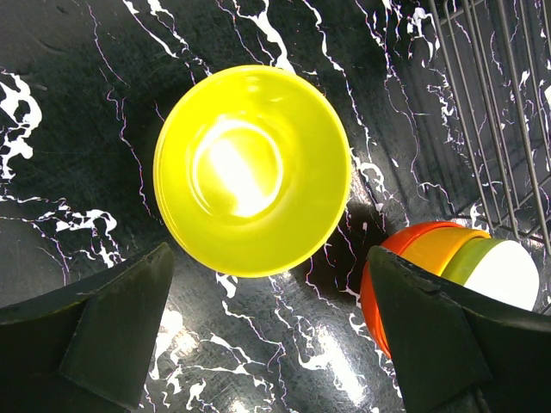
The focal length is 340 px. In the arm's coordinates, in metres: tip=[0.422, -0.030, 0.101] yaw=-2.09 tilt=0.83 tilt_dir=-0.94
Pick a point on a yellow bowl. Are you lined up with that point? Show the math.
Yellow bowl: pixel (251, 167)
Where the gripper would land if it went straight down: (226, 225)
Error right in the picture: about 0.018 m
Error up in the picture: about 0.038 m
Picture right, in the arm's axes = (cos(yaw), sin(yaw)) = (cos(-2.09), sin(-2.09)) = (-0.496, -0.868)
Picture up, in the arm's axes = (-sin(yaw), cos(yaw)) = (0.868, -0.496)
Move = error right * picture right + error up * picture up = 0.018 * (-0.496, -0.868) + 0.038 * (0.868, -0.496) = (0.024, -0.034) m
New position = tip + move = (0.422, -0.030) + (0.024, -0.034) = (0.446, -0.064) m
Distance to move = sqrt(0.024^2 + (-0.034)^2) = 0.042 m
Lined up (within 0.02 m)? 0.042 >= 0.02, so no
